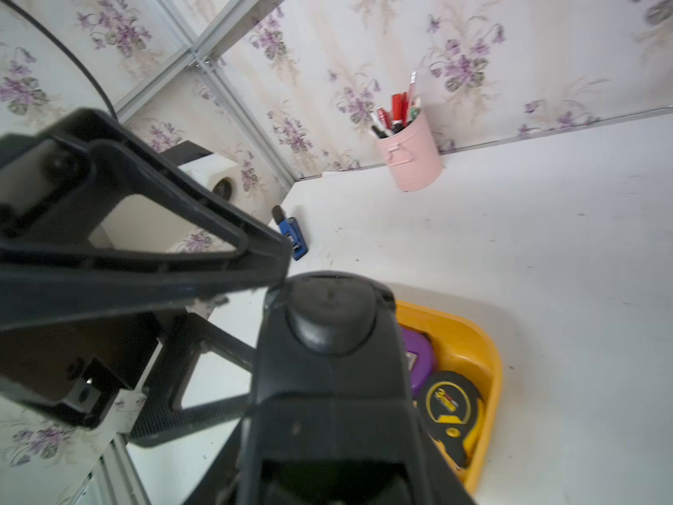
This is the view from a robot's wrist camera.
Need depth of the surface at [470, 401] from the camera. 26.7 centimeters.
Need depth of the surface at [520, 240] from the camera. 37.6 centimeters.
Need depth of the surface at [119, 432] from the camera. 57.3 centimeters.
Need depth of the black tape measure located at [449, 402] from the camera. 27.4 centimeters.
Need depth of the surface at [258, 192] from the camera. 81.1 centimeters.
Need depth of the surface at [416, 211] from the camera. 50.5 centimeters.
